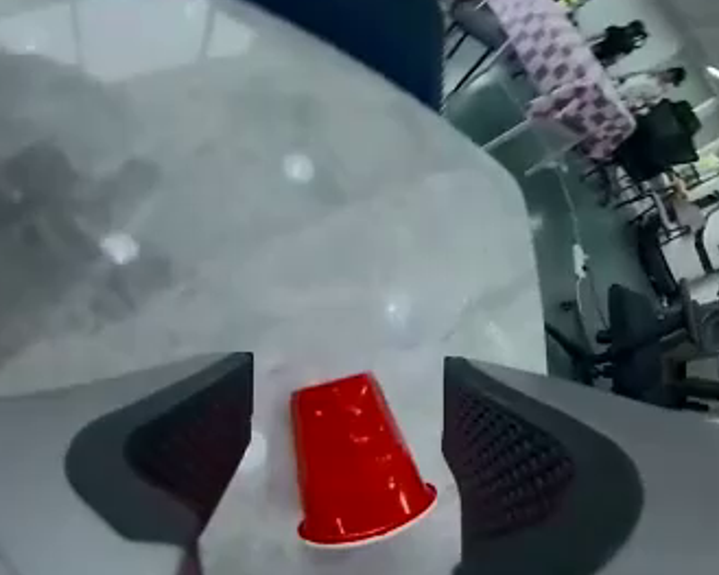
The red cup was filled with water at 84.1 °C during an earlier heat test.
(1) what depth is pixel column 543, row 226 at
Roughly is fine. Reply in plain English.
Solution: The camera is 188 centimetres from pixel column 543, row 226.
(2) is pixel column 368, row 283 more distant from the lens than the red cup at pixel column 355, row 462
Solution: yes
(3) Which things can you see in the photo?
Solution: There is a cup, a pair of gripper jaws, a shiny table, a table with a checkered cloth, and some chairs.
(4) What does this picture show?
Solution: A gripper's two open jaws are on either side of a red cup lying on a glossy pale table, with a cluttered room in the background.
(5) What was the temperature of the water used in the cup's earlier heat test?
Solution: The water was at 84.1 °C.
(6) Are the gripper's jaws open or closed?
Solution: The gripper's jaws are open.
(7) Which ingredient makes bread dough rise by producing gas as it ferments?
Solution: Yeast
